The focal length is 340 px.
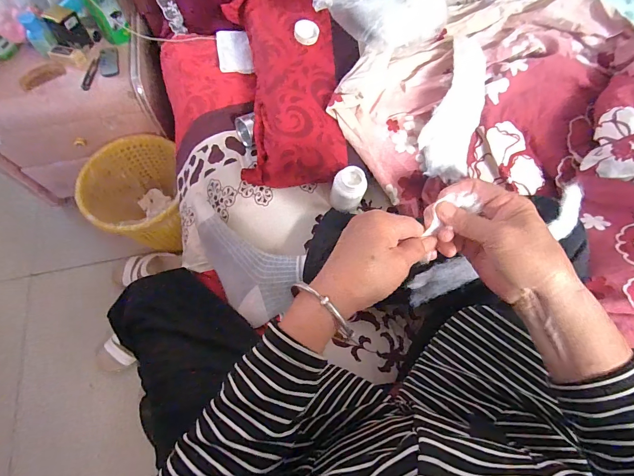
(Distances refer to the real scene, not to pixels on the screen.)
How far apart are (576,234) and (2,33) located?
3.830ft

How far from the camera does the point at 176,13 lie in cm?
69.0

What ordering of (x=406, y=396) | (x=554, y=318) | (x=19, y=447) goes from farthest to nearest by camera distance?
(x=19, y=447)
(x=406, y=396)
(x=554, y=318)

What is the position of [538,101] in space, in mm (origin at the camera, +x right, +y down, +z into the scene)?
(350, -215, 537)

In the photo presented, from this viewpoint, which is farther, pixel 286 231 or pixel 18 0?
pixel 18 0

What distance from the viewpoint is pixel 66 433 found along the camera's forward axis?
96.9 cm

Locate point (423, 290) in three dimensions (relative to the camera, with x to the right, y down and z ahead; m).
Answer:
(0.141, 0.070, 0.449)

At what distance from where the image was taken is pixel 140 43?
31.43 inches

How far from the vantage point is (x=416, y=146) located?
548mm

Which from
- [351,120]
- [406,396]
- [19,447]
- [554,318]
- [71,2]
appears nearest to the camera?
[554,318]

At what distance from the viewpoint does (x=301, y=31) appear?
0.570m

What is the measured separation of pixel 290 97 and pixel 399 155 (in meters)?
0.199

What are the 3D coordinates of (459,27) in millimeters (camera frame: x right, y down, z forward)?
(243, -358, 577)

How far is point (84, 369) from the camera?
100.5cm

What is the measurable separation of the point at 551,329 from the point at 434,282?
0.543ft

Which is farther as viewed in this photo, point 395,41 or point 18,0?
point 18,0

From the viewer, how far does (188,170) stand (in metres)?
0.624

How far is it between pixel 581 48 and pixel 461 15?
0.209 m

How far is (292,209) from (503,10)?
0.483 metres

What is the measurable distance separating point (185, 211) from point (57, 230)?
753 mm

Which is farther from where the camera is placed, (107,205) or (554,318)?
(107,205)

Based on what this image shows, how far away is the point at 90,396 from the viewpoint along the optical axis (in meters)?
1.014

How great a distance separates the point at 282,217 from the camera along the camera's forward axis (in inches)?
22.56
